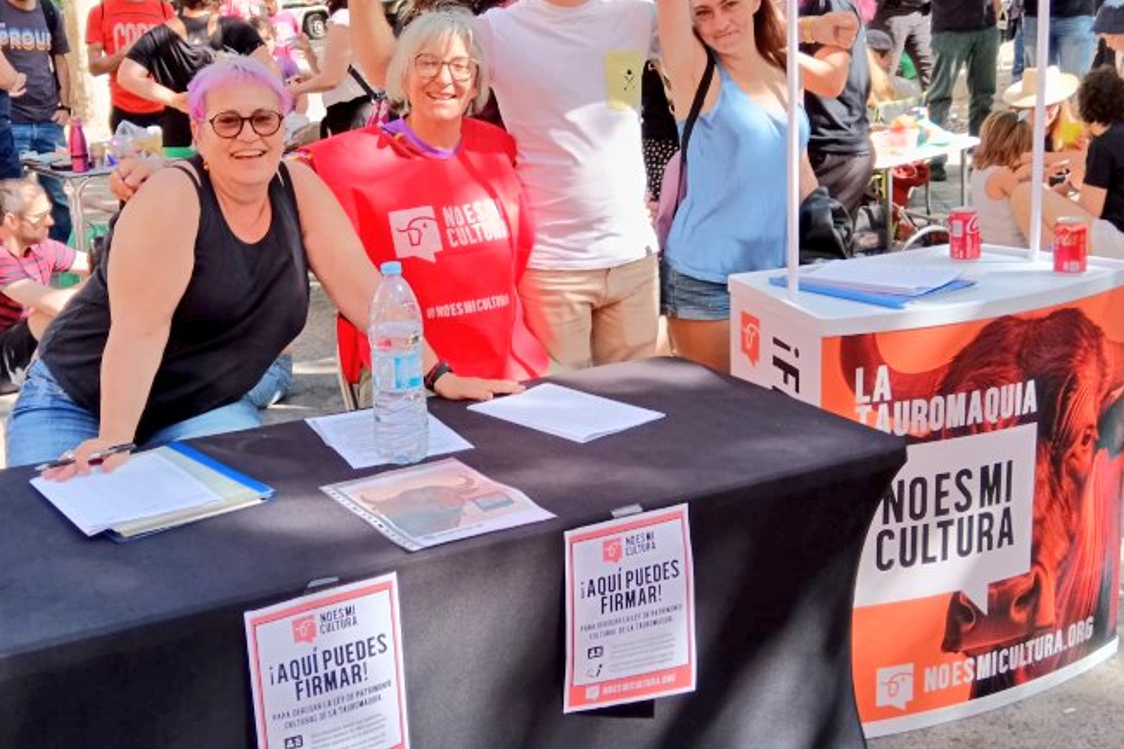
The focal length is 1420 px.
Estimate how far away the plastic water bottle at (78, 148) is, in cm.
766.4
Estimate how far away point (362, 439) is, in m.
2.86
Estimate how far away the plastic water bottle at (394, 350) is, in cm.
277.7
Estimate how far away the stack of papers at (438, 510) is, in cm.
247.7
